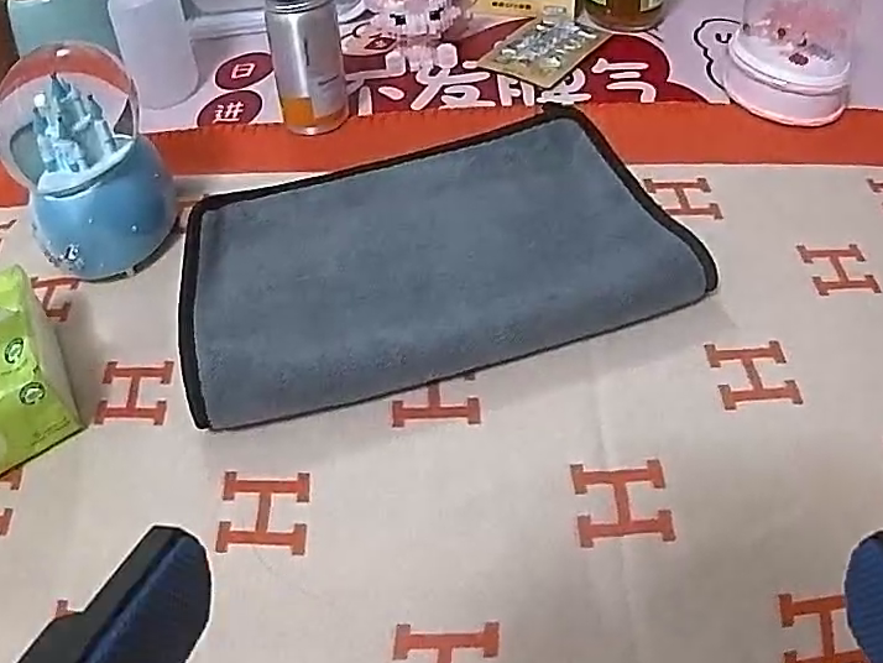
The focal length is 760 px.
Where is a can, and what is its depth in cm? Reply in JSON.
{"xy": [301, 20], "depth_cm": 49.1}
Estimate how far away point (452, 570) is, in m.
0.335
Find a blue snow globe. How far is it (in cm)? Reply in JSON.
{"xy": [94, 176], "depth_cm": 40.8}
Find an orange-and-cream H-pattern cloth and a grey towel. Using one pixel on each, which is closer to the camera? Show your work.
Orange-and-cream H-pattern cloth: pixel (527, 662), depth ≈ 30.6 cm
Grey towel: pixel (521, 238), depth ≈ 46.0 cm
Depths: 30.6 < 46.0
Closer to the camera: orange-and-cream H-pattern cloth
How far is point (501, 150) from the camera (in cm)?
51.7
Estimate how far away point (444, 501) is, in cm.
35.8
